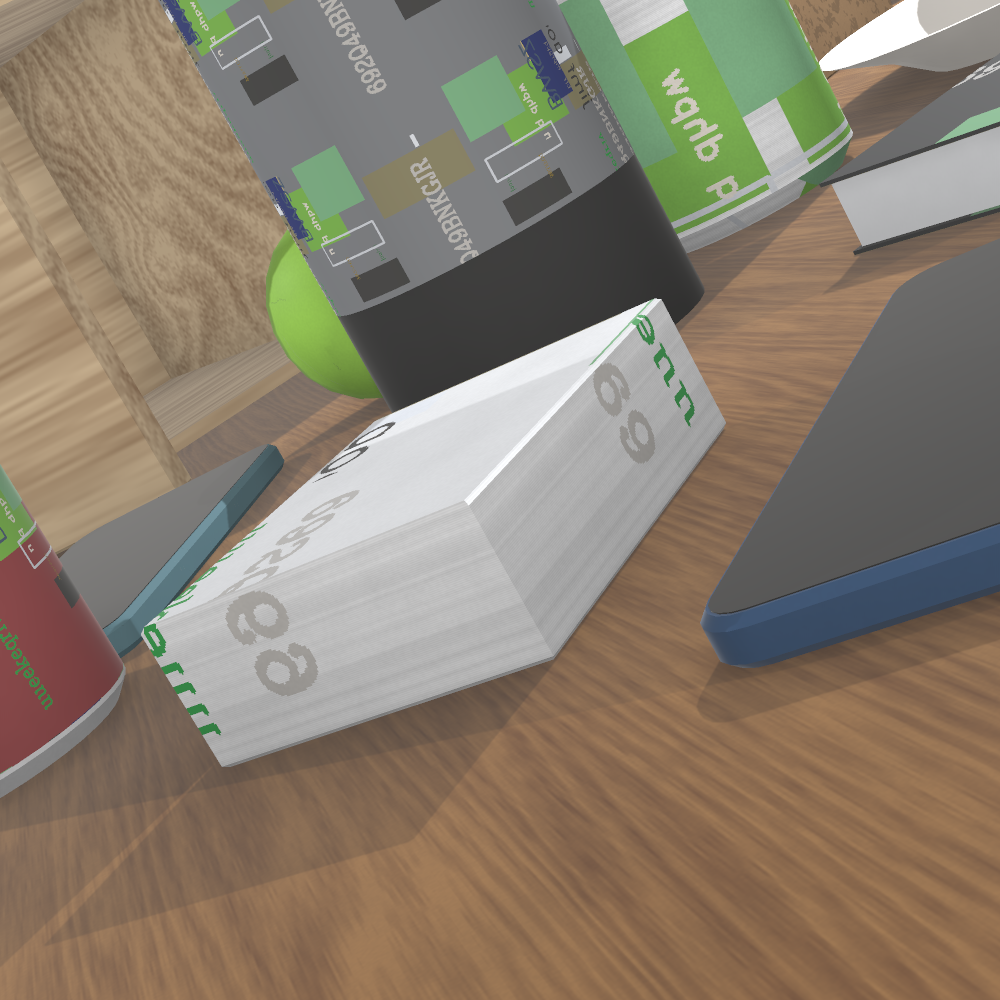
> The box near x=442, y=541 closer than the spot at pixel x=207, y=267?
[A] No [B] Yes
[B]
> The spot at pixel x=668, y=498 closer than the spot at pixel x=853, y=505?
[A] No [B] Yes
[A]
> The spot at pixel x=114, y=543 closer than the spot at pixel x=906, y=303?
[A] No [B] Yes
[A]
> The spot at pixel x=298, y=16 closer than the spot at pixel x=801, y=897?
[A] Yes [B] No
[B]
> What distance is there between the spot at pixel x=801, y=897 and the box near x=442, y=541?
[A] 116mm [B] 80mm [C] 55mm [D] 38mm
[A]
